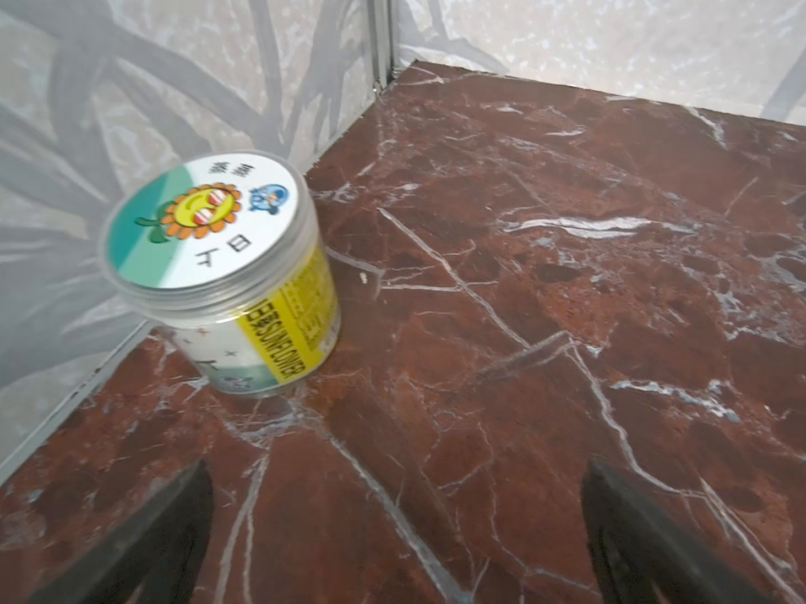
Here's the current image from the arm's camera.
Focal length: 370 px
alignment offset from the gripper's centerline to the sunflower-labelled can seen at (x=212, y=254) (inches; use signs: + is left and down):
+3, -1
alignment offset from the gripper's centerline to the sunflower lid seen at (x=212, y=213) (inches; positive means left and down):
+3, -2
approach-axis distance from fingertips to the sunflower lid seen at (x=212, y=213) (inches):
3
